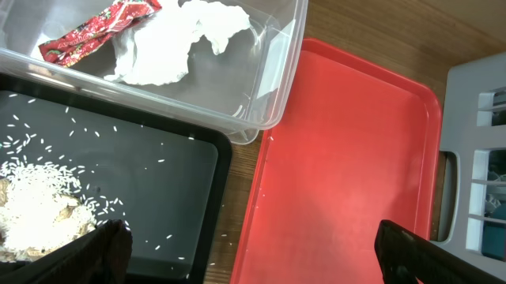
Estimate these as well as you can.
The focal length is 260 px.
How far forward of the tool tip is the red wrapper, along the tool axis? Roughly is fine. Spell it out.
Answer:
Twenty-one centimetres.
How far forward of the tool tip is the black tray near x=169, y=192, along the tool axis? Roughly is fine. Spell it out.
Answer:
Seventeen centimetres.
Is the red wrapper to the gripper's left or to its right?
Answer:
Left.
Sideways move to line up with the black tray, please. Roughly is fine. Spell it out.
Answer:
Left by ten centimetres.
